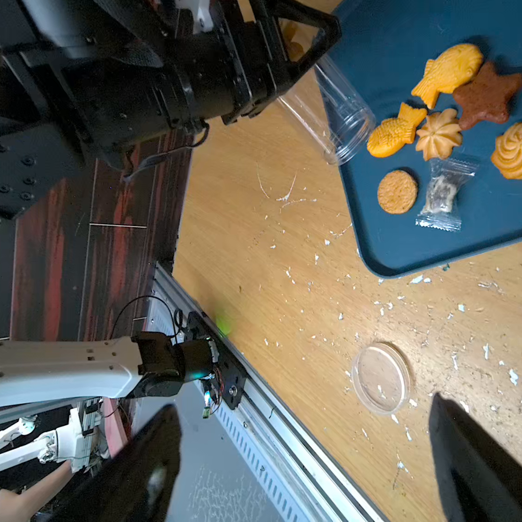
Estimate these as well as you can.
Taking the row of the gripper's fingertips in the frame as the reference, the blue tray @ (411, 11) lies above it.
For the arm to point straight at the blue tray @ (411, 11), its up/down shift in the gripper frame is 5.7 inches up.
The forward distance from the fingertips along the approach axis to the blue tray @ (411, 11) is 12.6 inches.
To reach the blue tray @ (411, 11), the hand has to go right.
